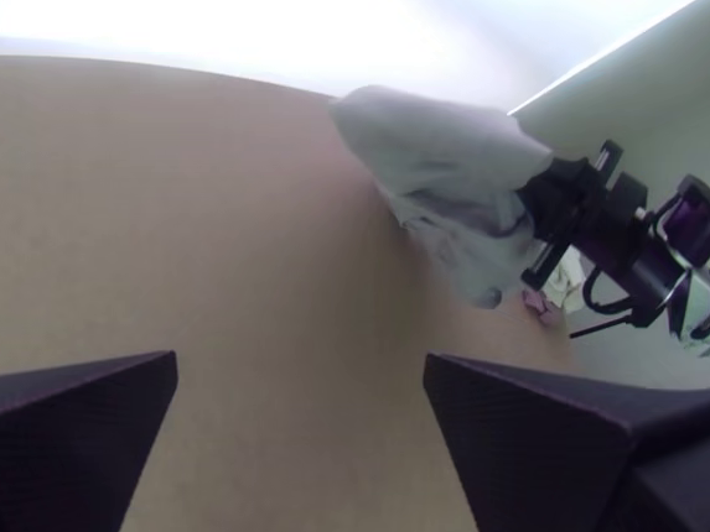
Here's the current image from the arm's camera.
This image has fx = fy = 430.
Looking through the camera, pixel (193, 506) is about 279 mm away.
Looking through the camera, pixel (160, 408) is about 93 mm away.
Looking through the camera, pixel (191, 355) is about 323 mm away.
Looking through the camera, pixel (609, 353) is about 1580 mm away.
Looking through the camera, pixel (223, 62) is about 712 mm away.
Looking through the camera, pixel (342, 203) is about 499 mm away.
